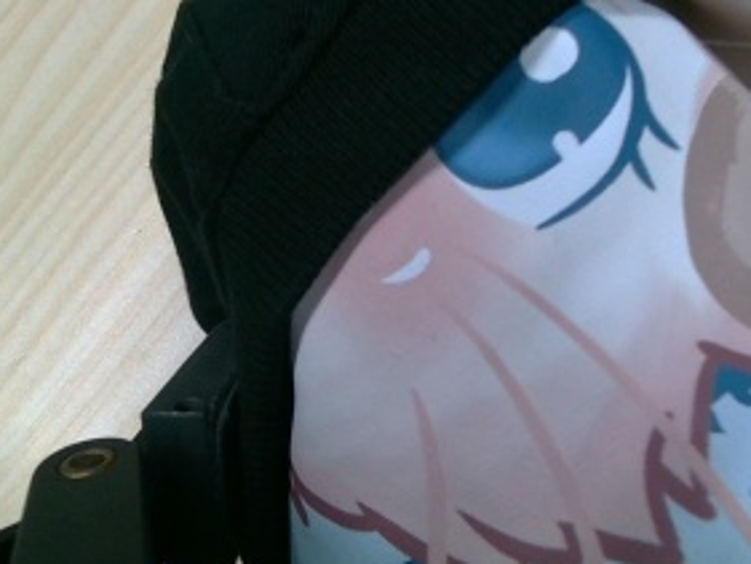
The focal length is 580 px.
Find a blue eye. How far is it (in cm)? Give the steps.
Pixel: (562, 113)
Edge pixels: (514, 194), (638, 65)
Size in the image = √((638 − 514)² + (194 − 65)²) = 179 px
Physical size ≈ 1.6 cm
Distance = focal length × physical size / size in the image = 580 × 1.6 / 179 = 5.2 cm
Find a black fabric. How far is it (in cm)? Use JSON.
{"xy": [311, 92], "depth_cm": 5.4}
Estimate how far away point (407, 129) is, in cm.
5.1
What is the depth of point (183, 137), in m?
0.063
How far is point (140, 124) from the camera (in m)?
0.167
